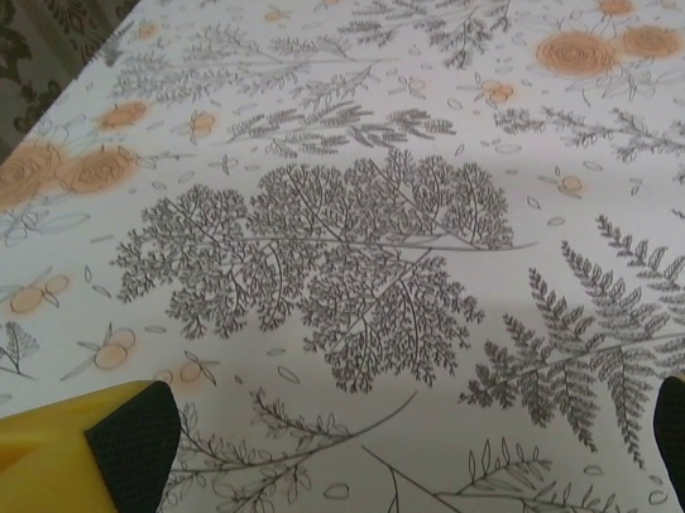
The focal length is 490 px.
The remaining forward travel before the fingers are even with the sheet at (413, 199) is 0.118 meters.
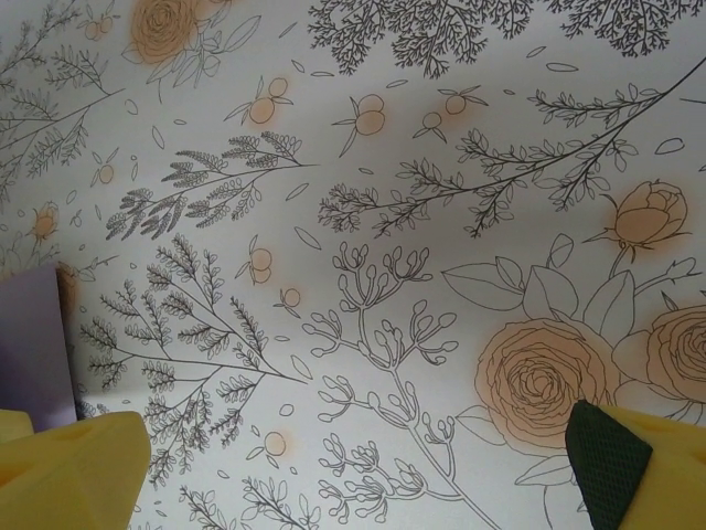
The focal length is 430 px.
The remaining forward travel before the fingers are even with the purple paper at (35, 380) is 0.101 meters.
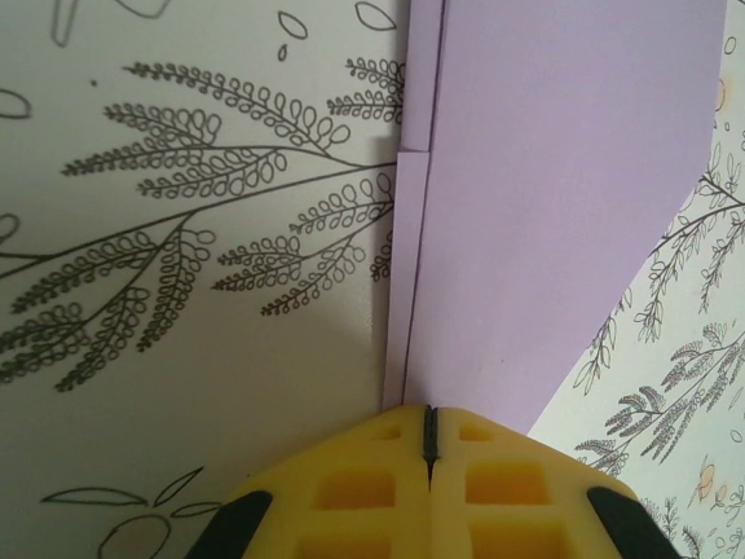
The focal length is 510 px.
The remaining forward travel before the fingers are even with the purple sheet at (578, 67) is 0.036 meters.
